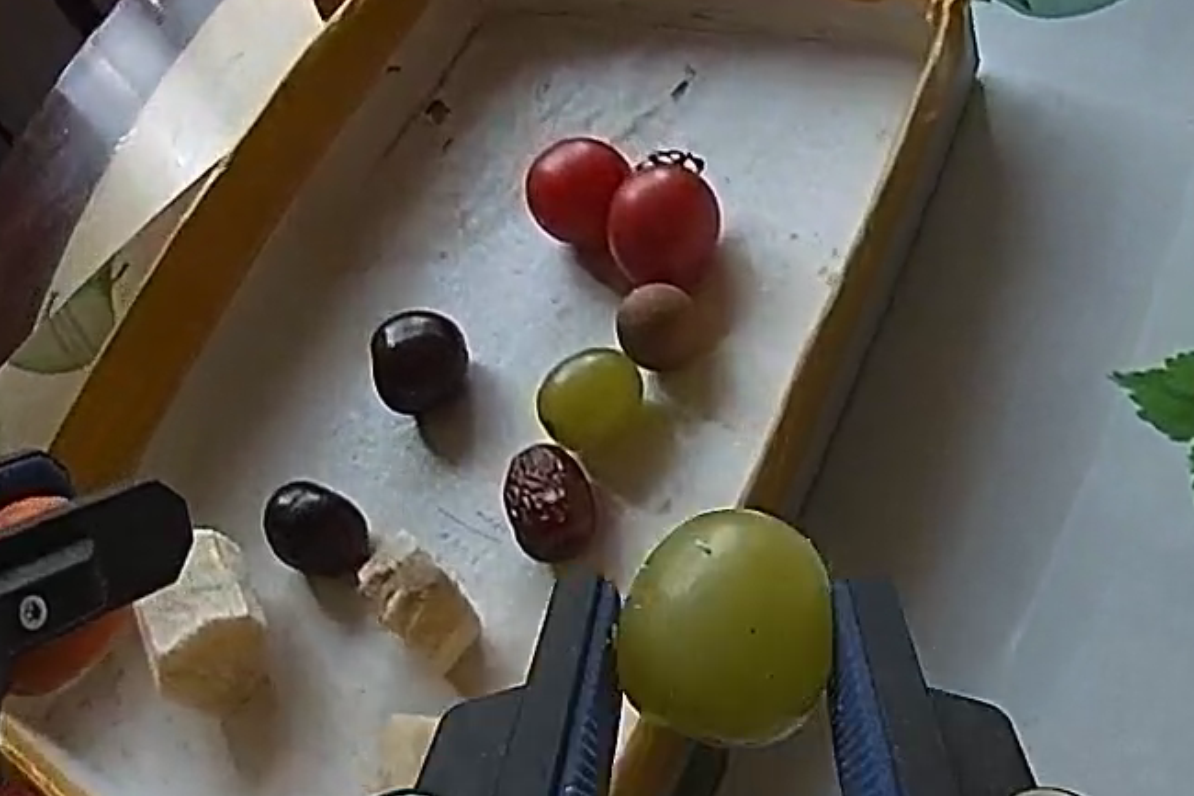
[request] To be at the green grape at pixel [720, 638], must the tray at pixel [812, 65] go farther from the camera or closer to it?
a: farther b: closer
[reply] b
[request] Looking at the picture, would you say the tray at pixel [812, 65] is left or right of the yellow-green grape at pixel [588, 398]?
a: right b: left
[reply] a
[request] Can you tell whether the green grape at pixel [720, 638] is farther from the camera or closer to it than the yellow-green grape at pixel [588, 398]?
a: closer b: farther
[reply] a
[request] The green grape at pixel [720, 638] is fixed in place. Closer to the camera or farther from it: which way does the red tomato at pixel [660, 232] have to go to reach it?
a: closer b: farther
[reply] a
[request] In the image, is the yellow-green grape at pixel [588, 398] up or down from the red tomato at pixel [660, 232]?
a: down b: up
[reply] a
